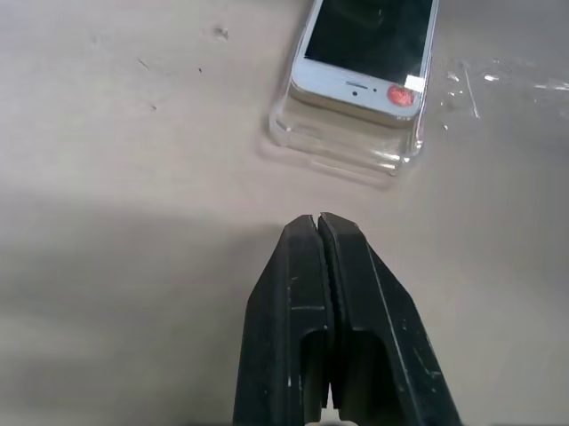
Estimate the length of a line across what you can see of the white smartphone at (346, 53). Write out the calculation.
Real span ≈ 5.8 cm
Edge pixels: (299, 47), (428, 64)
Span in pixels = √((428 - 299)² + (64 - 47)²) = 130 px
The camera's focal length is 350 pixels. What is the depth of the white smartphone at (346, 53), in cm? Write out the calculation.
Distance from the camera = focal length · real span / span in pixels = 350 · 5.8 / 130 = 15.6 cm
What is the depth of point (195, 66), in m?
0.154
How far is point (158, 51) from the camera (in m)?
0.155
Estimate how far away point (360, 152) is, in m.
0.142
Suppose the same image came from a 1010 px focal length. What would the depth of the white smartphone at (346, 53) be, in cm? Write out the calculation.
Distance from the camera = focal length · real span / span in pixels = 1010 · 5.8 / 130 = 45.1 cm
